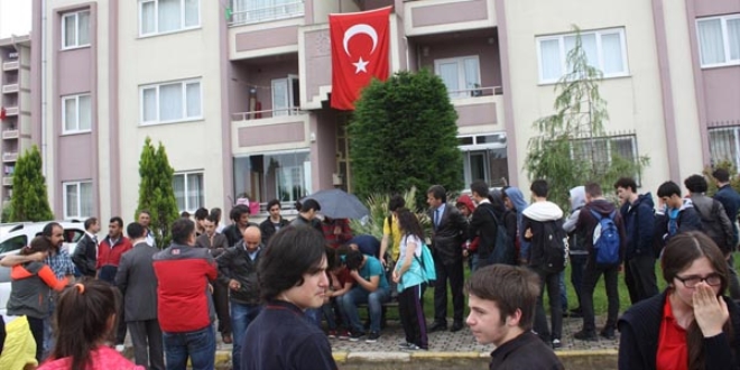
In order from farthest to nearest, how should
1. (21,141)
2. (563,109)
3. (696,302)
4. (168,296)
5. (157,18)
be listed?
(21,141) > (157,18) > (563,109) > (168,296) > (696,302)

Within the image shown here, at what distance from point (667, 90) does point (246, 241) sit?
551 inches

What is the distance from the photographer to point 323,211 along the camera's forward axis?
10320 millimetres

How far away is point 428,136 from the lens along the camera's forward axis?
14.4 meters

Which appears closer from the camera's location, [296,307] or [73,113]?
[296,307]

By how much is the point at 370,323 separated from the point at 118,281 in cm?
383

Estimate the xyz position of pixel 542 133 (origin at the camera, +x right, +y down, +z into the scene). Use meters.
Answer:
(4.92, -1.46, 16.50)

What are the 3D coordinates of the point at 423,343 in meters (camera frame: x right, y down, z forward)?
(0.71, 2.11, 7.67)

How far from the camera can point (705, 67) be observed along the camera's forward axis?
1642 cm

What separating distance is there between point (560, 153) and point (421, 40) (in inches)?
291

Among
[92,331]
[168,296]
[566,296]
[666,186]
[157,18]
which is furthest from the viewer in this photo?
[157,18]

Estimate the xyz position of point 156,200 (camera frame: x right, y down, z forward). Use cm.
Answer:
(-658, 47, 1780)

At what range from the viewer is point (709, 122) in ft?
53.4

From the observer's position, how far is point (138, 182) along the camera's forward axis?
20688mm

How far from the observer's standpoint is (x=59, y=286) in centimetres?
688

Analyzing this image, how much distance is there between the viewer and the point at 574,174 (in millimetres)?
13406

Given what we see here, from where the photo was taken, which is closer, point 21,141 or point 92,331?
point 92,331

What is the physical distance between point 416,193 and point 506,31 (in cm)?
674

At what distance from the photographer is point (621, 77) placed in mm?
16781

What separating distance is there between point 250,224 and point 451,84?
1306 centimetres

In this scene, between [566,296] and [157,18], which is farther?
[157,18]

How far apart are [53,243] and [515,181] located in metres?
12.9

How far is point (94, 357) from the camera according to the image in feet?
9.46
